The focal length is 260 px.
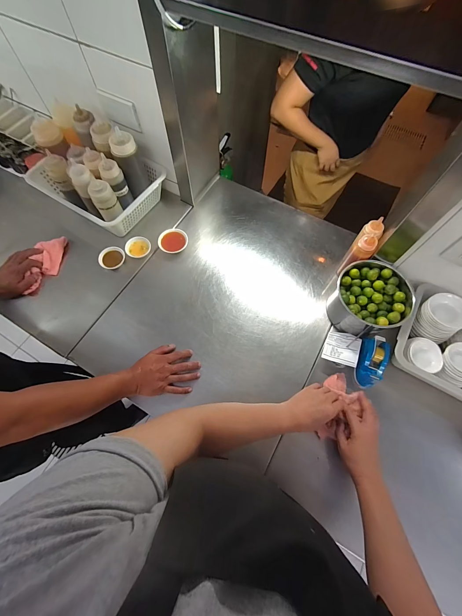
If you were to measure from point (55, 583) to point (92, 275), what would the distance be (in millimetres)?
807

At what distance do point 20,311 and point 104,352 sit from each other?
280 millimetres

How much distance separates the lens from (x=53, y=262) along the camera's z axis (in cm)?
76.3

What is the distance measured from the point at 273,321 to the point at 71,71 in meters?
0.833

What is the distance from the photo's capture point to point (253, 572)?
20.3 cm

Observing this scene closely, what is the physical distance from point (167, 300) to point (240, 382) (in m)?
0.304

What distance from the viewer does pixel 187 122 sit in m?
0.645

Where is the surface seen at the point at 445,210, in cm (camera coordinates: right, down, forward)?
(41.1, -18.6, 49.6)

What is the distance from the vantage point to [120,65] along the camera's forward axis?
0.690 meters

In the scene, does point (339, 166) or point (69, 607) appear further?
point (339, 166)

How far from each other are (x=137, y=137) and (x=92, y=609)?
0.885 m

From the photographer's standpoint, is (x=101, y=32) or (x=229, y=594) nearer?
(x=229, y=594)

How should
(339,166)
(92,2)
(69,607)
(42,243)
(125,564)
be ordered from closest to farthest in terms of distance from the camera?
(69,607) → (125,564) → (92,2) → (42,243) → (339,166)

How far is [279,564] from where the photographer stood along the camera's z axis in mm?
215

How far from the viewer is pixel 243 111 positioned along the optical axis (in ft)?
4.328

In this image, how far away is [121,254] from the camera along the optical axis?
768mm

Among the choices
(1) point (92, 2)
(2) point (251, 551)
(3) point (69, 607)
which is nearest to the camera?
(3) point (69, 607)

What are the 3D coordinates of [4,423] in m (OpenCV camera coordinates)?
(-0.316, 0.162, 0.361)

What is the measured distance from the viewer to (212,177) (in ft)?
2.907

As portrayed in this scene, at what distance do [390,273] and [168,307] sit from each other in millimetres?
579

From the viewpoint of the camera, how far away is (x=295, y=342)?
673mm

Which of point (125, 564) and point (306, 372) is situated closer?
point (125, 564)

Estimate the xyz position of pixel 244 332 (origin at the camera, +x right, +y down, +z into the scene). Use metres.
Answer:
(0.036, 0.065, 0.689)
